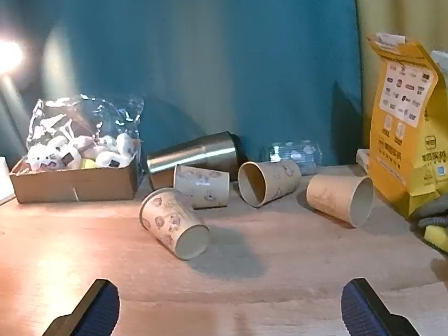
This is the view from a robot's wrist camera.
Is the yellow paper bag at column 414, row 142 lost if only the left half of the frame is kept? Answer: yes
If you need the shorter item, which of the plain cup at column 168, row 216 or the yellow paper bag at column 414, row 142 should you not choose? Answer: the yellow paper bag
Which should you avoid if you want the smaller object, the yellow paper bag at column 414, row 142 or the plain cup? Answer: the yellow paper bag
